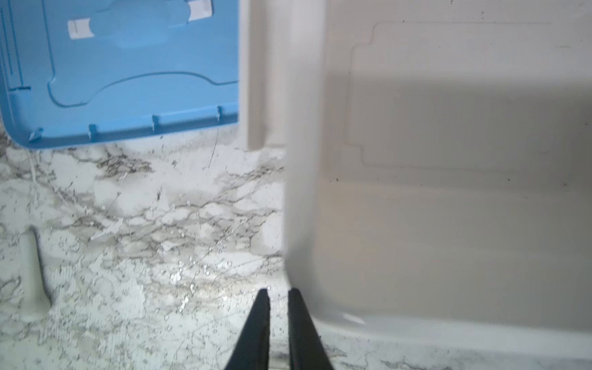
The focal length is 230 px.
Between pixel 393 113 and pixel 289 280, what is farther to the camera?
pixel 393 113

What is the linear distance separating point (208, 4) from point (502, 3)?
1.007 feet

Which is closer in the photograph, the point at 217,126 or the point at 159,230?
the point at 217,126

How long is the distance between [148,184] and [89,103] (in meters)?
0.11

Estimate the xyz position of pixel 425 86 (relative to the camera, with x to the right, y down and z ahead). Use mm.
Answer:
(138, -99, 251)

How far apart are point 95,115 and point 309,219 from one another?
0.29 metres

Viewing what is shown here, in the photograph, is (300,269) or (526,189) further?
(526,189)

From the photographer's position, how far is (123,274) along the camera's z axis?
26.9 centimetres

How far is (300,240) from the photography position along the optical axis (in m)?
0.09

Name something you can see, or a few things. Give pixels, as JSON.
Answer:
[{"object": "bin", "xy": [302, 189]}]

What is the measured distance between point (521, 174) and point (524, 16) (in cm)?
15.2

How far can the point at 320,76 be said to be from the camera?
0.08 m

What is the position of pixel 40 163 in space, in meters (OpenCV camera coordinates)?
(-0.309, -0.024, 0.251)

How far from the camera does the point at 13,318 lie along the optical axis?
0.27 m

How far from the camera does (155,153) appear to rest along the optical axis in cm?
25.5

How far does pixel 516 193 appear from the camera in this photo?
26.9 centimetres

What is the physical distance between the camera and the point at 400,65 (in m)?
0.25

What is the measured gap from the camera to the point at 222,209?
0.867 ft
